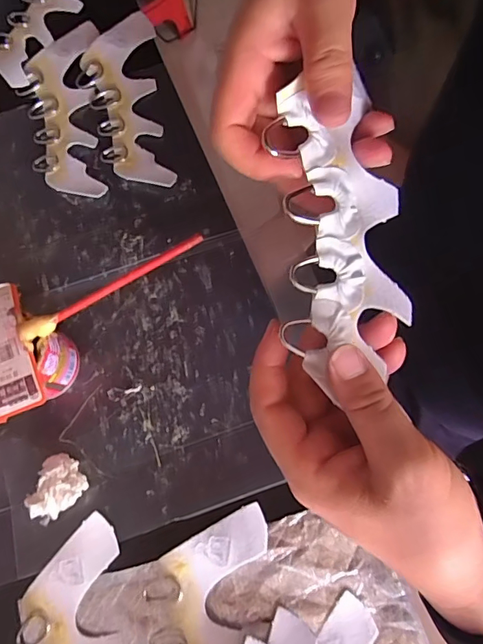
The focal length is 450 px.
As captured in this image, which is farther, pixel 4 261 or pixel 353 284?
pixel 4 261

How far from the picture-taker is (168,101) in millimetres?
472

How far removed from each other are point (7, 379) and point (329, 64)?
0.295 m

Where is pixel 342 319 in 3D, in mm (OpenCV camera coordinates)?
(47, -1, 210)

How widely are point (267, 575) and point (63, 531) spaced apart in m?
0.167

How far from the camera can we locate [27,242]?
0.434 m

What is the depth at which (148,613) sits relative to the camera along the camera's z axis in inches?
13.99

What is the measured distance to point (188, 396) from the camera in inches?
15.54

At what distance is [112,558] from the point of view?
13.98 inches

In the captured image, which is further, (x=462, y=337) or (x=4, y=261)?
(x=4, y=261)

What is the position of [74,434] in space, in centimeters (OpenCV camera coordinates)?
(-14.5, 9.8, 39.0)

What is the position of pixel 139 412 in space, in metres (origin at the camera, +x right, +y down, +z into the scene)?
(-0.089, 0.079, 0.392)

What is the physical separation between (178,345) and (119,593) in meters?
0.205

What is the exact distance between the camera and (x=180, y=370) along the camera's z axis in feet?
1.313

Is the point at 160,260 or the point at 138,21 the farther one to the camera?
the point at 138,21

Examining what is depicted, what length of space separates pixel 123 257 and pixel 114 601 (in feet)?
0.956

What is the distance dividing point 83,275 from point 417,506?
351 mm

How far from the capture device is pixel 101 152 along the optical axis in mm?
457

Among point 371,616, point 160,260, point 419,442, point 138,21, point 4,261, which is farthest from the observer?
point 138,21

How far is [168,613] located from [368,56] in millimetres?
413

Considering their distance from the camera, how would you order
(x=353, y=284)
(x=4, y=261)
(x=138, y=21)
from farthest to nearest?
(x=138, y=21)
(x=4, y=261)
(x=353, y=284)

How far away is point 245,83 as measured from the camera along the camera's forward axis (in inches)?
7.92

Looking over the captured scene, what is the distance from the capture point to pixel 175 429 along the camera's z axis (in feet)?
1.273
